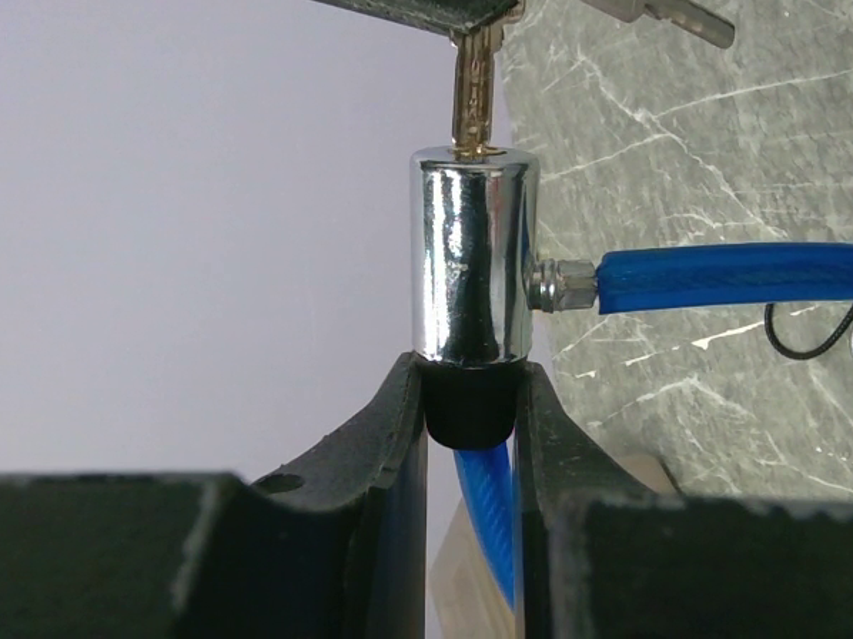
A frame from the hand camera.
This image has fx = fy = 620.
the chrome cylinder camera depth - 110 mm
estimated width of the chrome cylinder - 23 mm
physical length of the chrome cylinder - 39 mm
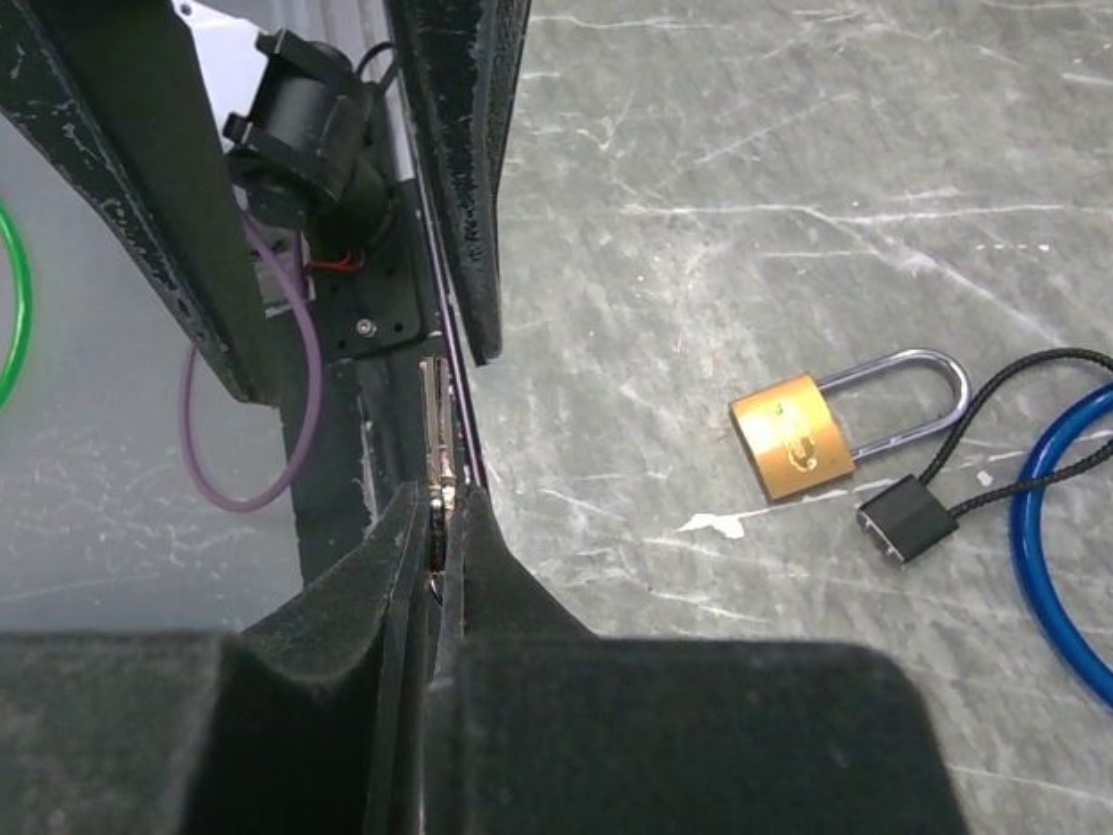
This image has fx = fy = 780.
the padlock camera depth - 410 mm
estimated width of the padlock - 47 mm
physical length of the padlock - 119 mm
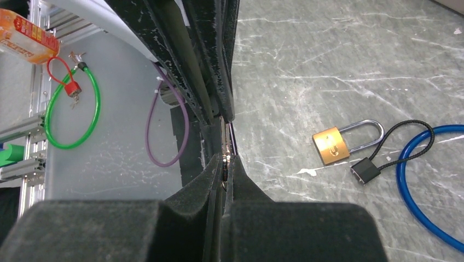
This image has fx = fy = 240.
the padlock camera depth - 411 mm
